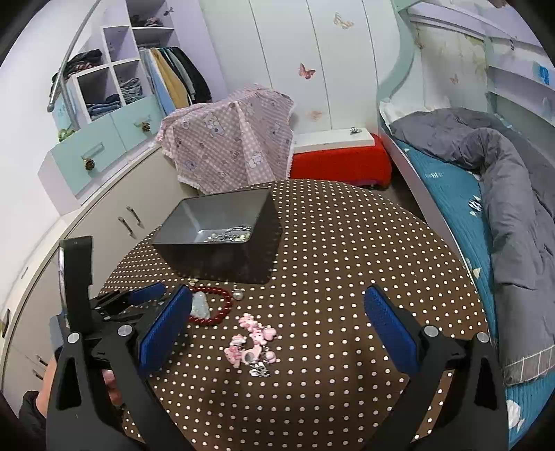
I'd like to know which is nearer the camera: the spot at (345, 279) or the spot at (198, 204). -> Pretty sure it's the spot at (345, 279).
From the camera's point of view, is the spot at (215, 339) or the spot at (244, 210) farther away? -> The spot at (244, 210) is further away.
How much farther into the scene does the spot at (199, 86) lie than the spot at (119, 108)? -> Close to 475 mm.
i need the depth for the spot at (296, 183) -> Somewhere near 372 mm.
How much distance lies between the spot at (119, 108) and the spot at (199, 86), point to point? -> Around 664 mm, point to point.
How far is the spot at (215, 339) to the spot at (244, 210)? -> That's roughly 170 mm.
